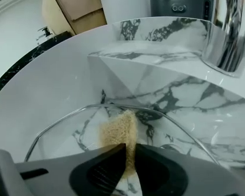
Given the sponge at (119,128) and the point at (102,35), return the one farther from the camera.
The point at (102,35), by depth.

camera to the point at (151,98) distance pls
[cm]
Roughly 11.3 cm.

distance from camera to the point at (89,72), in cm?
It's 17.4 cm away.

